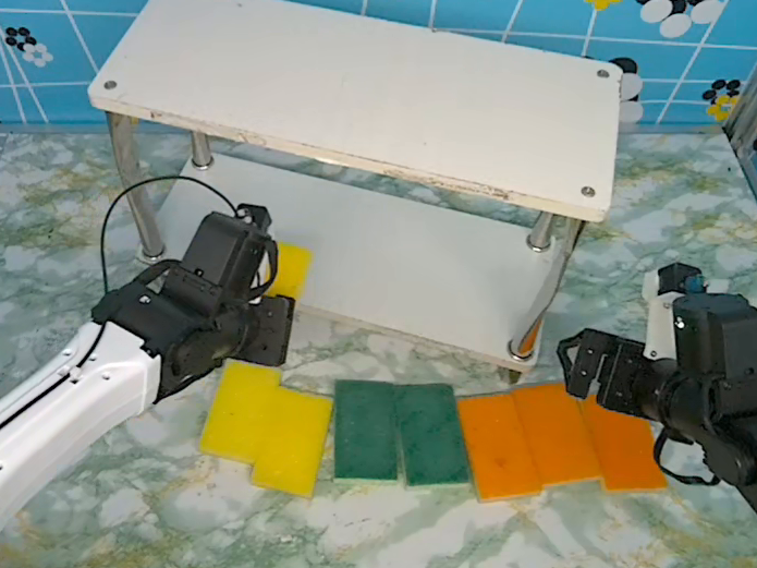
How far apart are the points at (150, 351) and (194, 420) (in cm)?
40.4
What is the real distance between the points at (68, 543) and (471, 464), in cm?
44.3
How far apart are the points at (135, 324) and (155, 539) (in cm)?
38.2
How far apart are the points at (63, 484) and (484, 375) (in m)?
0.50
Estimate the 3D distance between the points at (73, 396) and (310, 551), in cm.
43.3
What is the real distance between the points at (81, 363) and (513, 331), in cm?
55.6
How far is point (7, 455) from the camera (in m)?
0.48
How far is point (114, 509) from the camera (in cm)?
87.8
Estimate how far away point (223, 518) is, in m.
0.87
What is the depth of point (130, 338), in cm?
57.2
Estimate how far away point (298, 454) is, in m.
0.90
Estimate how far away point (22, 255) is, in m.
1.09
